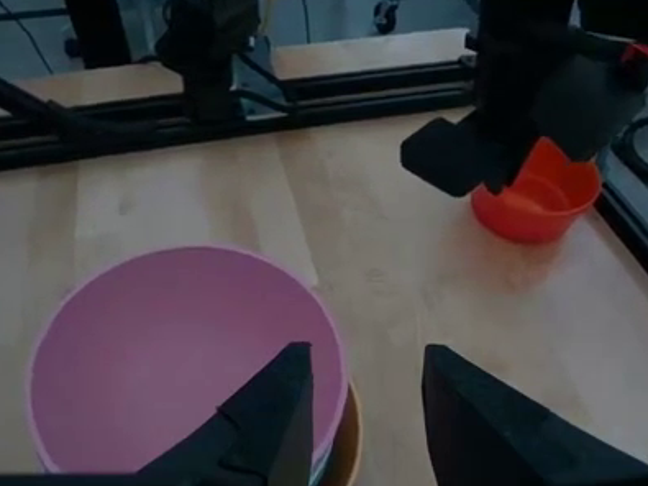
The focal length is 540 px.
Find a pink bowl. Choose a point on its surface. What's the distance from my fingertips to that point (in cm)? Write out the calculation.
Where the fingertips would meet: at (364, 368), depth ≈ 10.9 cm
Pink bowl: at (184, 357), depth ≈ 31.4 cm
Ahead = object depth - fingertip depth = 31.4 - 10.9 = 20.5 cm
Right of the fingertips ≈ -8.6 cm
Down from the fingertips ≈ 2.8 cm
Straight-line distance = √(ahead² + right² + down²) = √(20.5² + (-8.6)² + 2.8²) = 22.4 cm
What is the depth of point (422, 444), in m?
0.391
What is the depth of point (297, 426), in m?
0.082
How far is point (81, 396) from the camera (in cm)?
26.8
